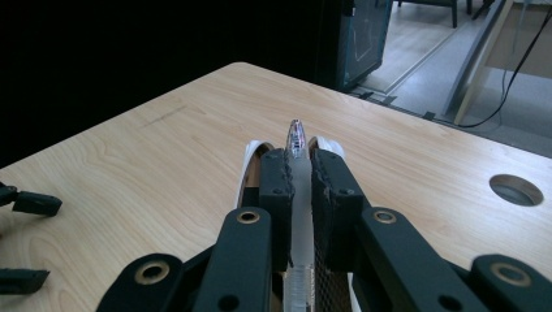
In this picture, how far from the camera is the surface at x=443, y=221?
It's about 0.29m away.
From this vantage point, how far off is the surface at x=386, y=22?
1.74m from the camera.
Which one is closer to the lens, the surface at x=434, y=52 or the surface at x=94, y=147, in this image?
The surface at x=94, y=147 is closest.
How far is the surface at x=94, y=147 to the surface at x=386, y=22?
Roughly 1.82m.
